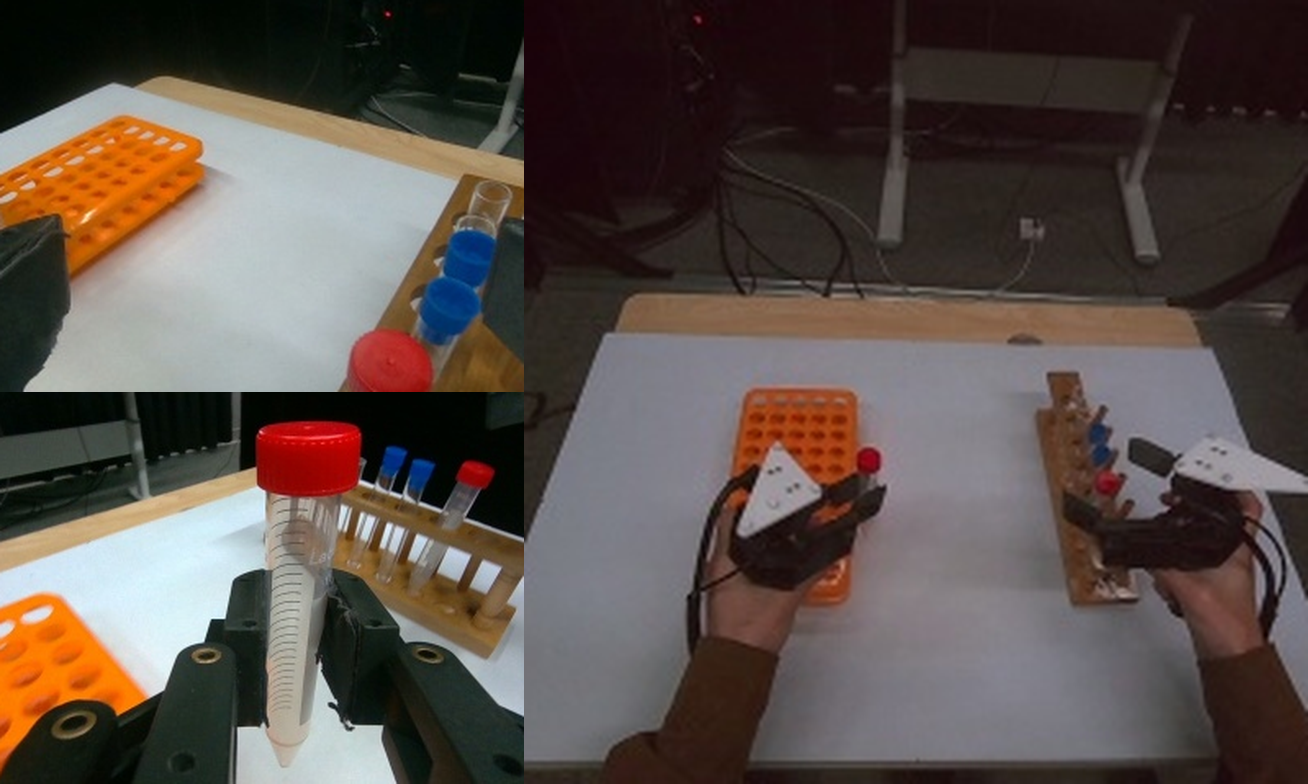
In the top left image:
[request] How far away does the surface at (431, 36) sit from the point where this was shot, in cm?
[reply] 176.3 cm
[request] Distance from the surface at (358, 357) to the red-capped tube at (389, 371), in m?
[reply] 0.008 m
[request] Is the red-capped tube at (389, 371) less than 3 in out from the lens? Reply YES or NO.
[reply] NO
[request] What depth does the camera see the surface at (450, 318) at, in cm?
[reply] 13.5 cm
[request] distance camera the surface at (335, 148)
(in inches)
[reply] 18.0 in
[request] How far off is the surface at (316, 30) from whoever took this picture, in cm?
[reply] 150.8 cm
